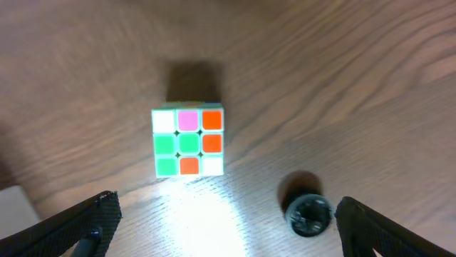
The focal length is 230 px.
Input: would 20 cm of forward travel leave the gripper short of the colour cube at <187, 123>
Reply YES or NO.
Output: NO
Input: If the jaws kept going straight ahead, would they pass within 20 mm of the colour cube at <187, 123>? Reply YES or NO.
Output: NO
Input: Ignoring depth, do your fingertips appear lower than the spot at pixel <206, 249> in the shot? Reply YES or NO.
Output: NO
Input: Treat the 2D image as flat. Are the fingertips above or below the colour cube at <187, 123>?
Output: below
